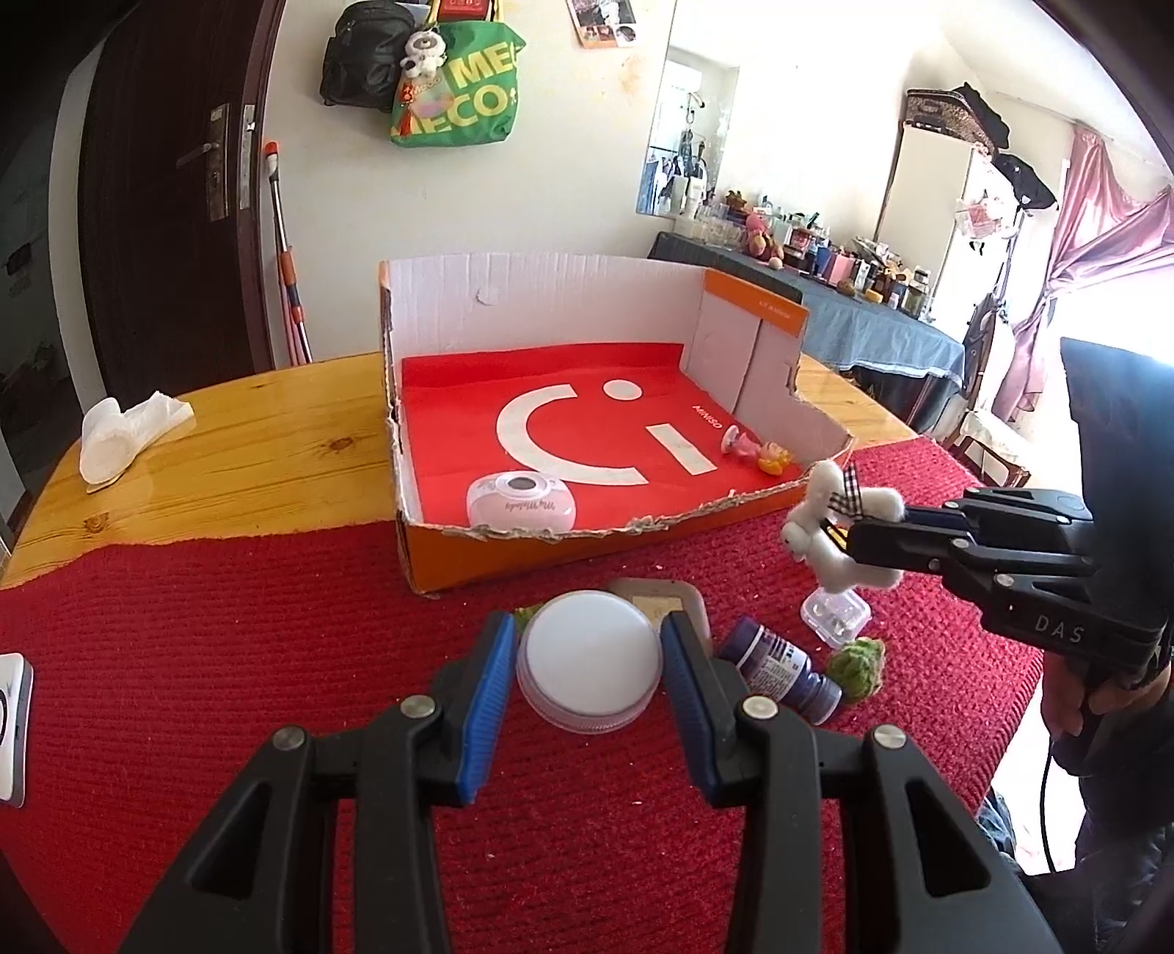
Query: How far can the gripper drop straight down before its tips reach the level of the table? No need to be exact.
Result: 6 centimetres
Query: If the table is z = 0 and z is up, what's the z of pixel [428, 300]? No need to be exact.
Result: 8 centimetres
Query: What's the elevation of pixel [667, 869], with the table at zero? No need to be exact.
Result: 0 centimetres
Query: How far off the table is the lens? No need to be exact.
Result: 17 centimetres
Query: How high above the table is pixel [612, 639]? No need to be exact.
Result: 7 centimetres
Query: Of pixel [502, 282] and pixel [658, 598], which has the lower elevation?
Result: pixel [658, 598]
